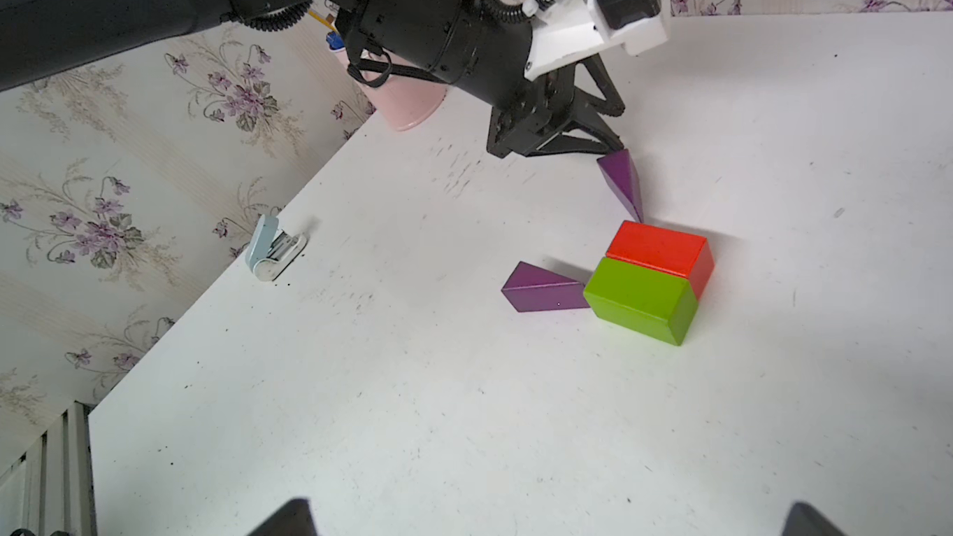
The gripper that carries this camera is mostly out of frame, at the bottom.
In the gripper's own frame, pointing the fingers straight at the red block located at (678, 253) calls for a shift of 0.084 m right and 0.037 m down.
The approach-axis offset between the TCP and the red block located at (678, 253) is 0.197 m.
